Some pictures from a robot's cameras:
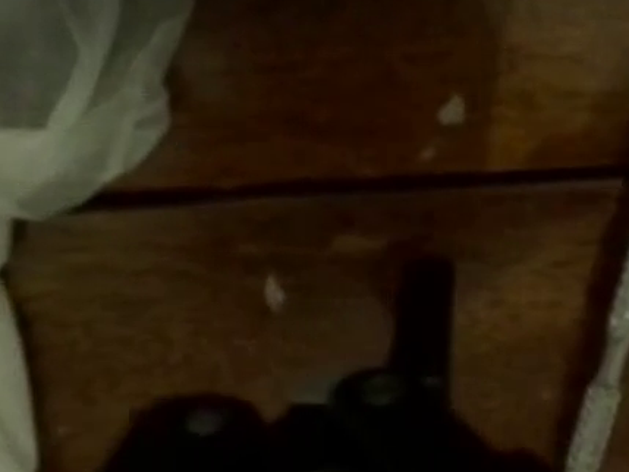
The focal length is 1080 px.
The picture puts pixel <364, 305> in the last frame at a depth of 175 millimetres.
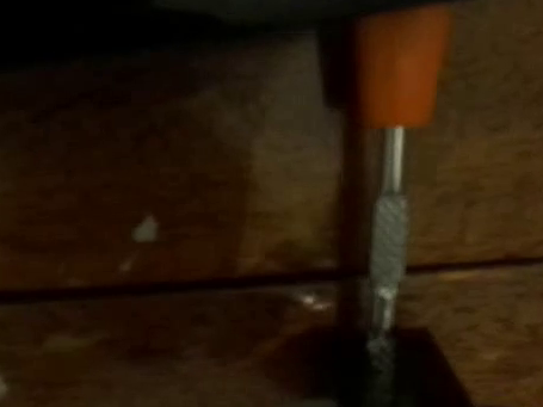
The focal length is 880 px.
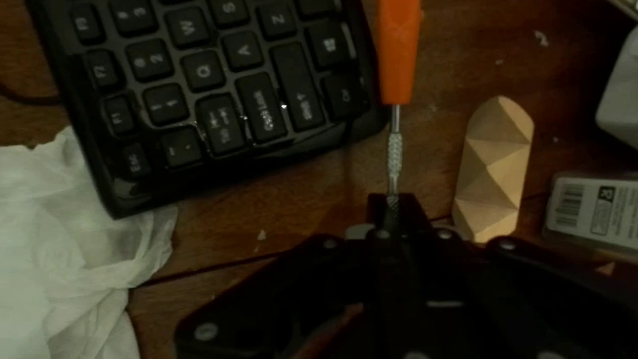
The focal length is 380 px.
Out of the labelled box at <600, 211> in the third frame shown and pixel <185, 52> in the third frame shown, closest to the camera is pixel <185, 52> in the third frame shown.
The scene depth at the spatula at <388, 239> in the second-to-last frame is 159 millimetres.
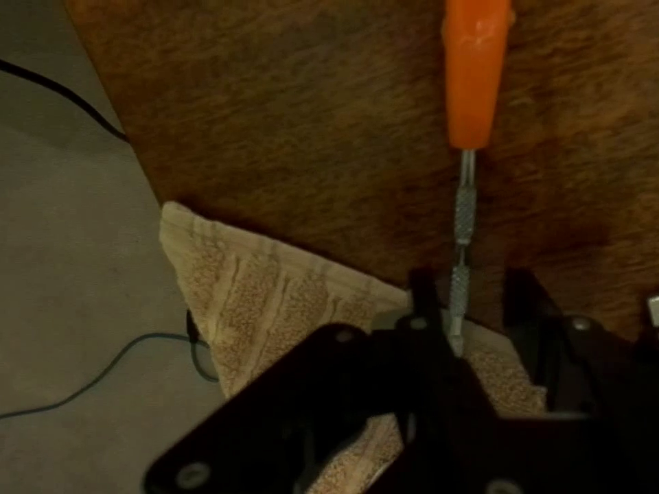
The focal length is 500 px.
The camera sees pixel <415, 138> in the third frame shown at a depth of 207 millimetres.
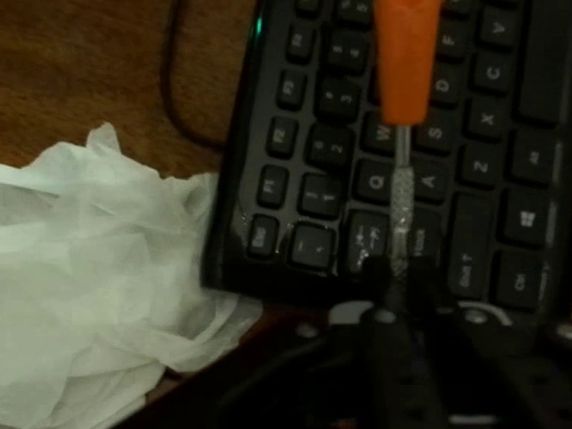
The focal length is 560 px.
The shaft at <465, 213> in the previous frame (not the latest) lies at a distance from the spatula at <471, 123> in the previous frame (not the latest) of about 30 millimetres.
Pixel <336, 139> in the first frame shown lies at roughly 166 millimetres from the camera.
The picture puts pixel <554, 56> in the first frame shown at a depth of 162 millimetres.
